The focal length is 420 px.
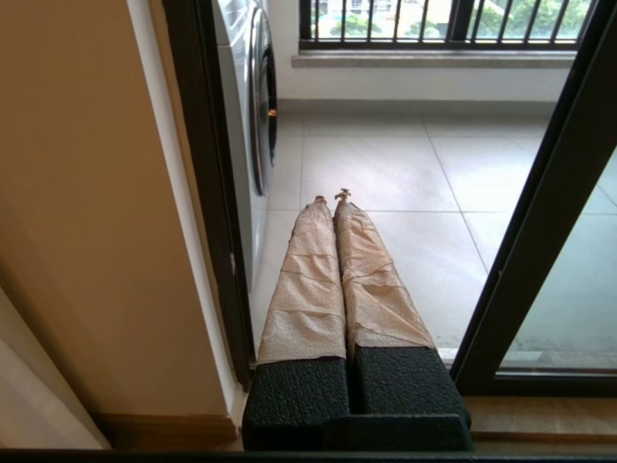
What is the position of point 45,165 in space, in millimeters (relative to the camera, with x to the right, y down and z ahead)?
(-318, -80, 492)

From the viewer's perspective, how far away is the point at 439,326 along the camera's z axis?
1199mm

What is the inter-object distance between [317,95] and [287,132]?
0.26m

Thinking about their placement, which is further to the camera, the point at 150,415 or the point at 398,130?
the point at 398,130

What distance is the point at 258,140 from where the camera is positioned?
100.6cm

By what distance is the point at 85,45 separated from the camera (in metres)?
0.41

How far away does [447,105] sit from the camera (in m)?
2.12

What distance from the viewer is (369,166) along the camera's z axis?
71.47 inches

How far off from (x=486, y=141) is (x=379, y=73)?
59.2 centimetres

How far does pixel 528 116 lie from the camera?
6.790ft

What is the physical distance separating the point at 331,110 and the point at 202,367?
65.44 inches

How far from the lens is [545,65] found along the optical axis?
199.3 cm

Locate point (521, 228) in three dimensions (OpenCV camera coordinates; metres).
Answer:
(0.333, -0.005, 0.665)

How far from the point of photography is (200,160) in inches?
22.60

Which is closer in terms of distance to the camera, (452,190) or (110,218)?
(110,218)

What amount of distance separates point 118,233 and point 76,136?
0.14 m

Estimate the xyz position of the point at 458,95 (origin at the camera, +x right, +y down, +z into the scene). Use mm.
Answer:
(736, -671, 2087)

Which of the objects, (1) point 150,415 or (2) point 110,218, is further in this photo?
(1) point 150,415

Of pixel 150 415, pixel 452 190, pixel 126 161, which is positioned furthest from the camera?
pixel 452 190

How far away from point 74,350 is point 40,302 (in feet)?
0.43

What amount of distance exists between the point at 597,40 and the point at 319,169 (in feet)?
4.42

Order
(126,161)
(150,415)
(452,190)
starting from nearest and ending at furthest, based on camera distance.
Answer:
(126,161) → (150,415) → (452,190)

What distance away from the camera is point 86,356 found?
2.449 feet
